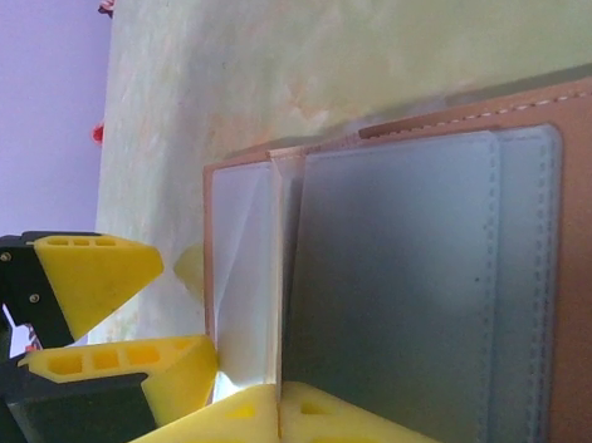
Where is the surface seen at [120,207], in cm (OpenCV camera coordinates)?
(-15.7, -1.2, 42.7)

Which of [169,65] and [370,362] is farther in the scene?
[169,65]

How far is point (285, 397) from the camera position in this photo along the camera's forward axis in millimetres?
84

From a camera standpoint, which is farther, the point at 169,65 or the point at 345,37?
the point at 169,65

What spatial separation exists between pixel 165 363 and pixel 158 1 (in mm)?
278

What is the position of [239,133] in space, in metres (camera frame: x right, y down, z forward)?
(-0.022, -0.033, 0.185)

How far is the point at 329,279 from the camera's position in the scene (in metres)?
0.117

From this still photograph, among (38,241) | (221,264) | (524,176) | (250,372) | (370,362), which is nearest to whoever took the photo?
(524,176)

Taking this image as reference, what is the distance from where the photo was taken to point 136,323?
1.094ft

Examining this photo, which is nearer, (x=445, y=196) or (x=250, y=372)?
(x=445, y=196)

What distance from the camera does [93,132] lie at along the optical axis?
0.653 meters

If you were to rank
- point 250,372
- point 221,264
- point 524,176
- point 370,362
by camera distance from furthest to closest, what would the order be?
point 221,264 → point 250,372 → point 370,362 → point 524,176

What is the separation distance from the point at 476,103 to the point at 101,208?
52.3 cm

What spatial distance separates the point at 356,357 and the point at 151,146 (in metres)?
0.260

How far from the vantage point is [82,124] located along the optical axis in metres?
0.645

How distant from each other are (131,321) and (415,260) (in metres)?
0.297

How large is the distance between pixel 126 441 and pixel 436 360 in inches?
4.09

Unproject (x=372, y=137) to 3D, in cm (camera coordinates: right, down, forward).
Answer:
(1.7, -1.9, 11.0)

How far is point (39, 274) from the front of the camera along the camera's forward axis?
237 mm

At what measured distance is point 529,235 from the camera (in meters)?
0.074

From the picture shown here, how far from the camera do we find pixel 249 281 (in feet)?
0.499

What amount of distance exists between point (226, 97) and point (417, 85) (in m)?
0.116

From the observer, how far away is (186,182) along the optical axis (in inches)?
9.62
